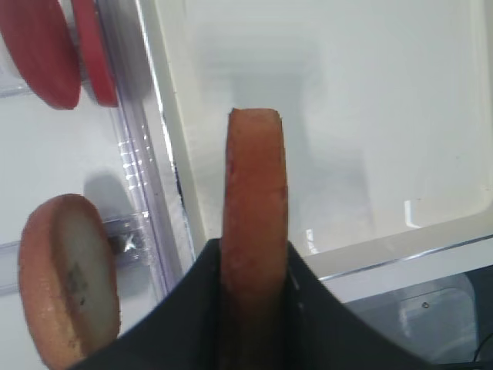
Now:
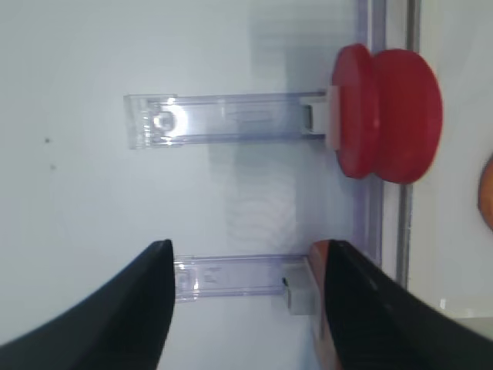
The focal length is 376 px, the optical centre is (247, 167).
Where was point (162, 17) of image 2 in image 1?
out of view
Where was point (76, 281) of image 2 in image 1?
out of view
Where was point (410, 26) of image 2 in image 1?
out of view
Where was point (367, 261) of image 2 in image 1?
on the gripper
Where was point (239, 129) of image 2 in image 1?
out of view
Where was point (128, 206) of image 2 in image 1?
out of view
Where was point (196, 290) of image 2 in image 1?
out of view
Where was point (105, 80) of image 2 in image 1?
out of view
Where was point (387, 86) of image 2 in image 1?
out of view
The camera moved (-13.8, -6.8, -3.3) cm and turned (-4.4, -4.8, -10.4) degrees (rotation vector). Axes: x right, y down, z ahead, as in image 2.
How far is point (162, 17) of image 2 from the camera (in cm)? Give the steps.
In image 1: out of view, so can't triangulate
Depth by eye ≈ 26.2 cm
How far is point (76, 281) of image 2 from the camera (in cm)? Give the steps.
In image 1: out of view, so can't triangulate
Depth by eye ≈ 30.7 cm
